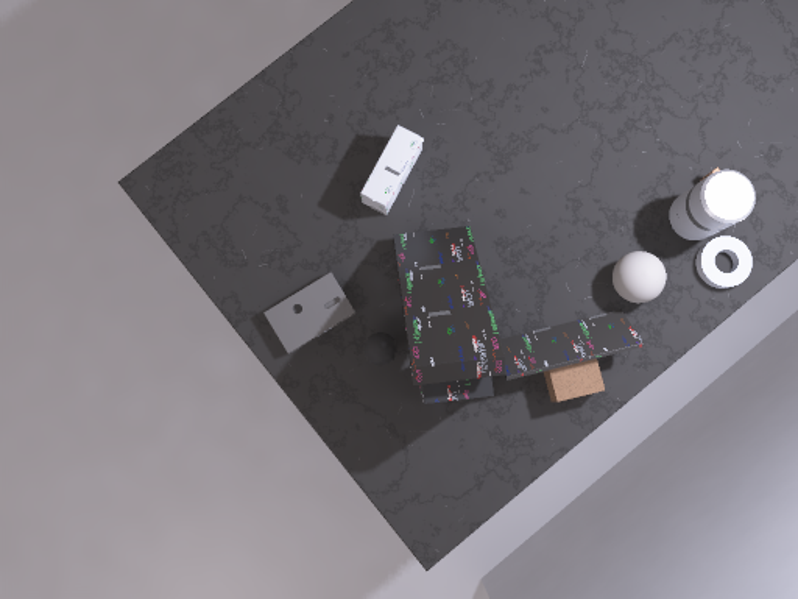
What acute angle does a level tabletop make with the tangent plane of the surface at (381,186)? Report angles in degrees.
~0 deg.
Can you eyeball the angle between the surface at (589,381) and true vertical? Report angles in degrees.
~90 deg.
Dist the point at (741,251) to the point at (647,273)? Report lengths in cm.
~15 centimeters.
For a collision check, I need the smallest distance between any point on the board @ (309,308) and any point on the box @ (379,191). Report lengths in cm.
~10 centimeters.
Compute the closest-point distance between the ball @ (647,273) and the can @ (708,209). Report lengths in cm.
~5 centimeters.
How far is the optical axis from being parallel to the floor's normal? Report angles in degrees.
~6 deg.
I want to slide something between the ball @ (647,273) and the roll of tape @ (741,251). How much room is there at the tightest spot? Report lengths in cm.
~6 centimeters.
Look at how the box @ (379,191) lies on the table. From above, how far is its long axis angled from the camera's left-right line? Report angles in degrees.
~62 deg.
